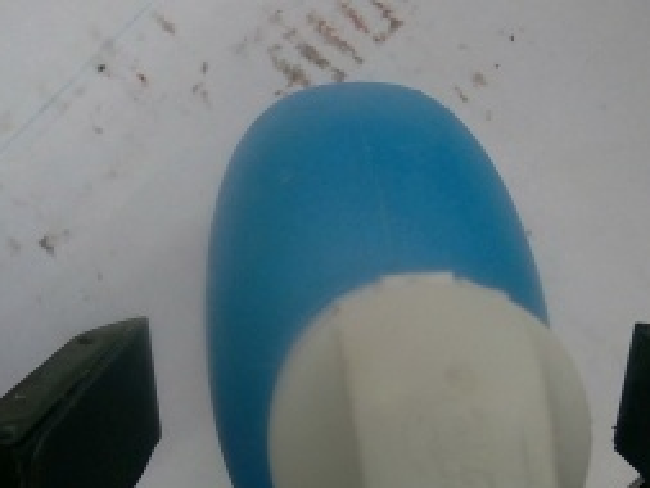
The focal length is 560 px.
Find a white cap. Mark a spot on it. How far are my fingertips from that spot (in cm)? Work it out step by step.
Where the fingertips would meet: at (377, 345), depth ≈ 11.4 cm
White cap: at (430, 425), depth ≈ 4.8 cm
Ahead = object depth - fingertip depth = 4.8 - 11.4 = -6.6 cm
Right of the fingertips ≈ -0.1 cm
Down from the fingertips ≈ 0.2 cm
Straight-line distance = sqrt(ahead^2 + right^2 + down^2) = sqrt((-6.6)^2 + (-0.1)^2 + 0.2^2) = 6.6 cm
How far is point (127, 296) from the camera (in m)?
0.235
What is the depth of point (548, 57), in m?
0.239
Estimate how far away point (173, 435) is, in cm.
24.2
